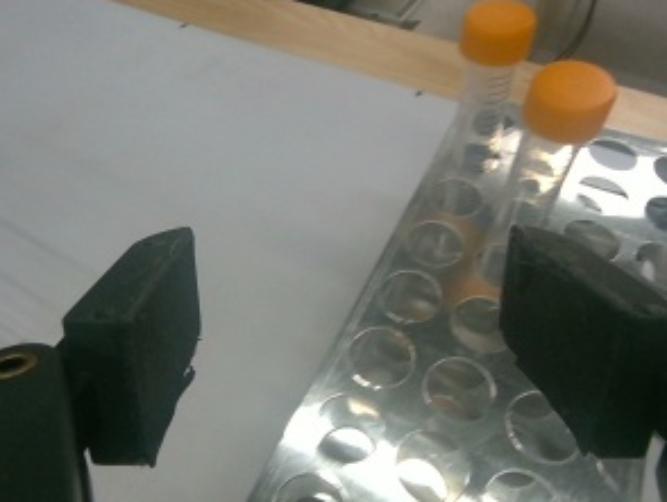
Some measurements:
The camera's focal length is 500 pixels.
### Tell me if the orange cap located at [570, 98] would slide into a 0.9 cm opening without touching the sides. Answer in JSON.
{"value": false}

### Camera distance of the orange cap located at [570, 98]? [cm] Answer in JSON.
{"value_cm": 12.2}

